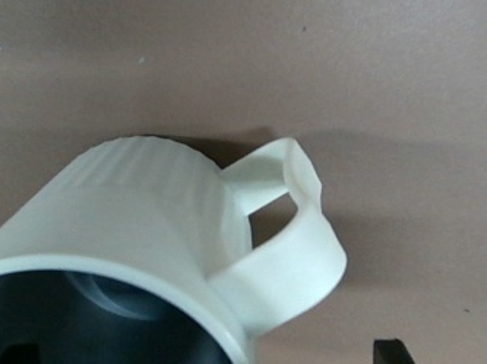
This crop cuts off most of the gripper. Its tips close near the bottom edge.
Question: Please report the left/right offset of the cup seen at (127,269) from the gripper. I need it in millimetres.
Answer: 14 millimeters left

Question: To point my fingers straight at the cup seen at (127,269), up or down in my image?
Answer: up

